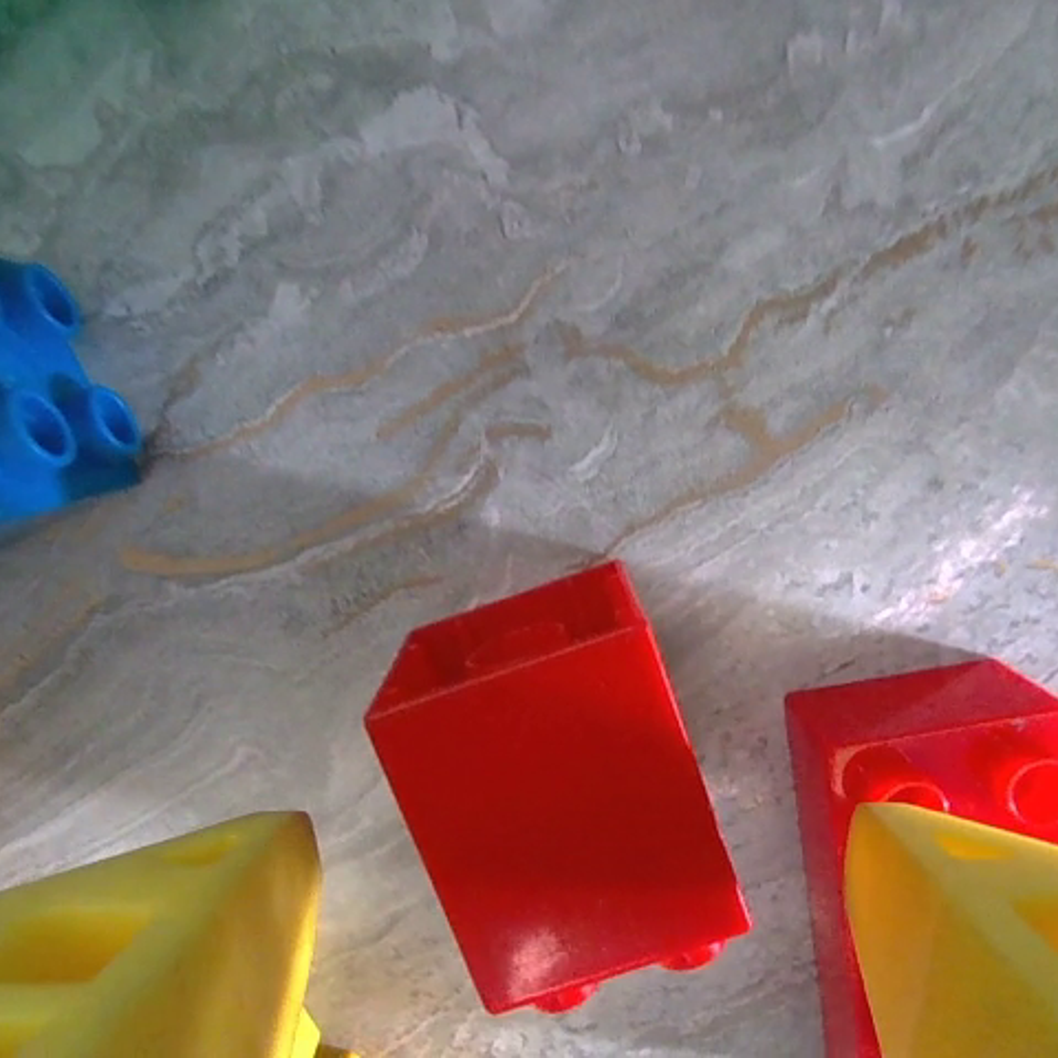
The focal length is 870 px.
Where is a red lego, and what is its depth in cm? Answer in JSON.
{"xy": [556, 816], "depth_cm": 9.3}
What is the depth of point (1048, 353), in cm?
11.6
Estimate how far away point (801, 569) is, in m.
0.120
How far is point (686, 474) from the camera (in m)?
0.118
